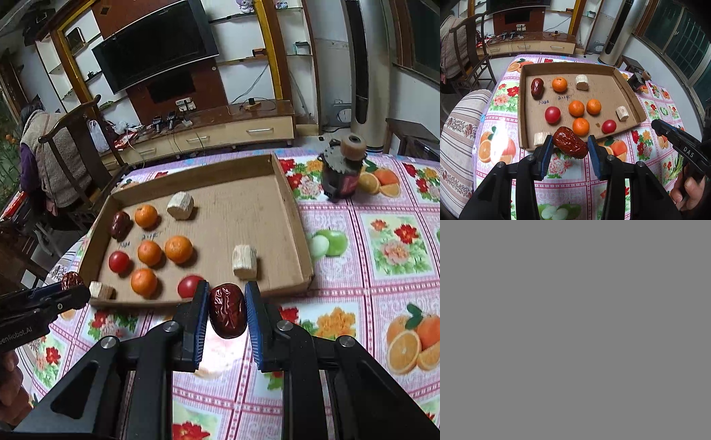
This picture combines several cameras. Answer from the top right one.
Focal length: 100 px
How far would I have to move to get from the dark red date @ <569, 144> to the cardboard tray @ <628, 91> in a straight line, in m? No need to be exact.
0.27 metres
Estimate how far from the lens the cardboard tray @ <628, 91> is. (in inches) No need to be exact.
11 inches
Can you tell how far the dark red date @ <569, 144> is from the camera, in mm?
102 millimetres
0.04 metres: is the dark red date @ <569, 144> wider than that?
no
